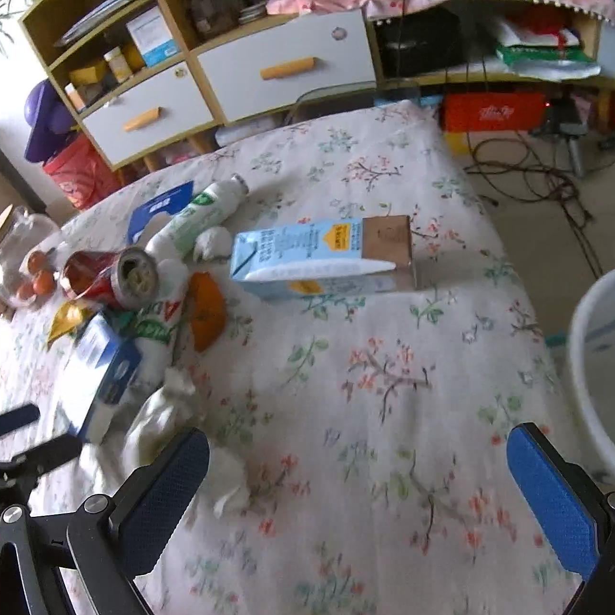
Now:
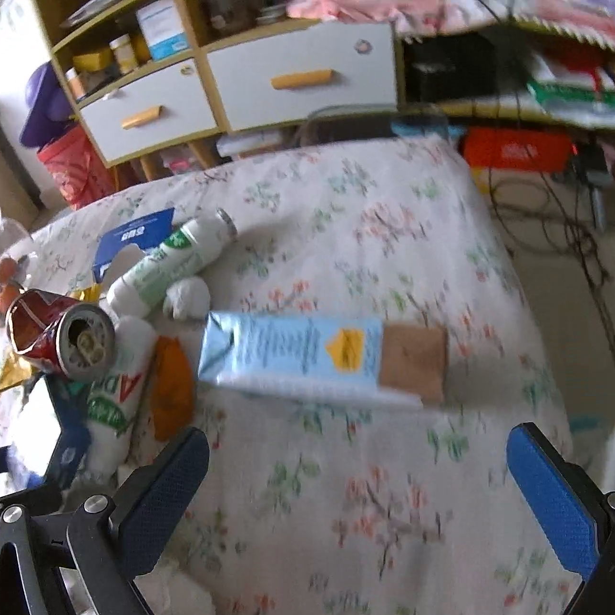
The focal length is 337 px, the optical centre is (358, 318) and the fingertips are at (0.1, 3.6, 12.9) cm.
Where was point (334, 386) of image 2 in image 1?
[331, 263]
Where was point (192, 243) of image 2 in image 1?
[215, 200]
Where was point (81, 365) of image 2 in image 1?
[132, 295]
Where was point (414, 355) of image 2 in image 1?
[386, 233]
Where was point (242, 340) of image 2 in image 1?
[263, 245]
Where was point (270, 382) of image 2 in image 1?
[285, 270]
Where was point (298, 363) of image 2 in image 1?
[304, 251]
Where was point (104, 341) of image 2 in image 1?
[148, 277]
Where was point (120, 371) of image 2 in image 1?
[164, 298]
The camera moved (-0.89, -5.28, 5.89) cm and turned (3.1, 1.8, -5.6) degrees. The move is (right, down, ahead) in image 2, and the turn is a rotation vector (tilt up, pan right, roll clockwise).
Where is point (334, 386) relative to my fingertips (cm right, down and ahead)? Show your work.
Match in image 1: (331, 263)
Lens distortion: small
Corrected for the turn = (331, 263) rotated by (-3.1, -1.8, 5.6) degrees = (325, 279)
Disparity in y = 279 − 386 = -107 px
Pixels from centre = 279 − 318 = -39 px
Depth = (focal length × move down − pixels from centre × move ahead) / disparity = (337 × (-5.28) − (-39) × 5.89) / (-107) = (-1779.36 − (-229.71)) / (-107) = -1549.65 / (-107) = 14.5 cm
Right of the camera = (x − centre x) × depth / focal length = (334 − 358) × 14.5 / 337 = -1.0 cm
Down from the camera = (y − centre y) × depth / focal length = (386 − 318) × 14.5 / 337 = 2.9 cm
Offset = (right, down, depth) − fingertips = (-1.0, 2.9, 14.5) − (0.1, 3.6, 12.9) = (-1.1, -0.7, 1.6) cm
If I closed now, would that point be between the fingertips? no
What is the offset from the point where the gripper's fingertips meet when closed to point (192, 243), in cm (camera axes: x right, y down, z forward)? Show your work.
Match in image 1: (215, 200)
Lens distortion: too large to triangulate
Depth by eye ≈ 22.7 cm
Right of the camera ≈ -12.5 cm
Down from the camera ≈ -5.7 cm
Offset = (right, down, depth) − fingertips = (-12.5, -5.7, 22.7) − (0.1, 3.6, 12.9) = (-12.6, -9.3, 9.8) cm
If I closed now, would that point be between the fingertips? no
